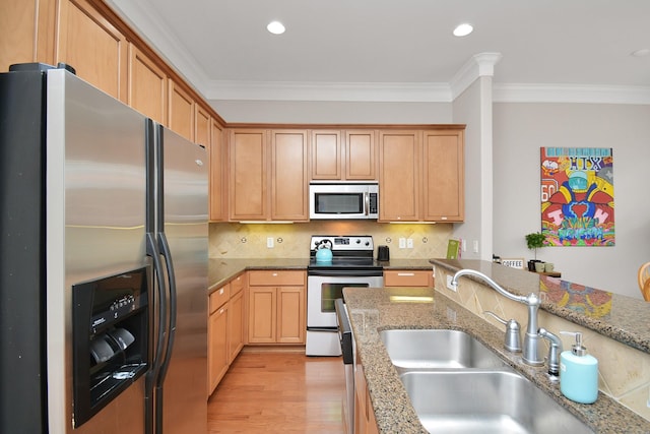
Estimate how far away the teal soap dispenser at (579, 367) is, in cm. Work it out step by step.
Edge pixels: (579, 332), (578, 402)
Real size: about 16.7 cm
Size in the image = sqrt((579 - 578)^2 + (402 - 332)^2) = 70 px
Focal length: about 310 px
Depth = focal length * real size / size in the image = 310 * 16.7 / 70 = 74.0 cm
